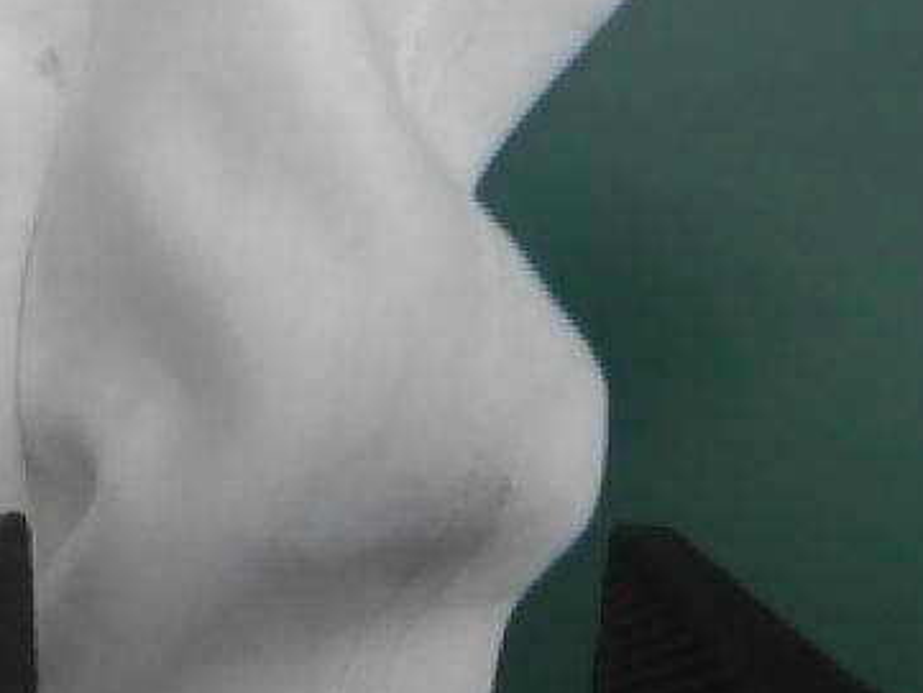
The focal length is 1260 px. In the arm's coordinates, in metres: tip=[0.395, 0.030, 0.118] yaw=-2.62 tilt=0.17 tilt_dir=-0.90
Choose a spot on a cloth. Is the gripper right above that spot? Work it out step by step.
Cloth: pixel (1, 108)
Where the gripper would land: (317, 556)
Error right in the picture ~ -0.037 m
Error up in the picture ~ 0.046 m
Picture right, in the arm's axes = (cos(yaw), sin(yaw)) = (cos(-2.62), sin(-2.62)) = (-0.867, -0.498)
Picture up, in the arm's axes = (-sin(yaw), cos(yaw)) = (0.498, -0.867)
Move = error right * picture right + error up * picture up = -0.037 * (-0.867, -0.498) + 0.046 * (0.498, -0.867) = (0.055, -0.021) m
New position = tip + move = (0.395, 0.030) + (0.055, -0.021) = (0.450, 0.009) m
Distance to move = sqrt(0.055**2 + (-0.021)**2) = 0.059 m
Lined up (within 0.02 m)? 0.059 >= 0.02, so no
